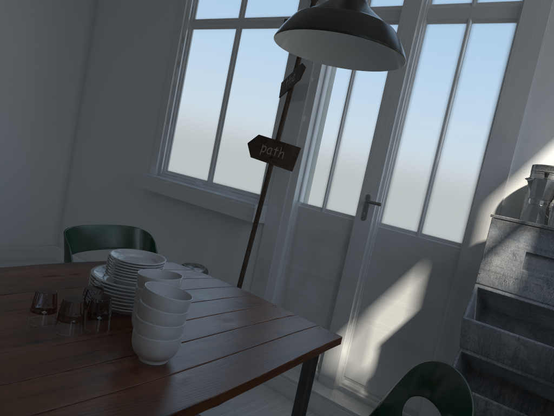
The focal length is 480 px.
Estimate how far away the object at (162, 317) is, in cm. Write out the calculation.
Opposite edges: (156, 279), (156, 364)
Real size ≈ 25.9 cm
Size in the image = 364 - 279 = 85 px
Distance = focal length · real size / size in the image = 480 · 25.9 / 85 = 146.3 cm
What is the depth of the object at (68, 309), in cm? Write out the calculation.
Opposite edges: (29, 313), (111, 308)
Real size ≈ 25.9 cm
Size in the image = √((111 - 29)² + (313 - 308)²) = 82 px
Distance = focal length · real size / size in the image = 480 · 25.9 / 82 = 151.6 cm
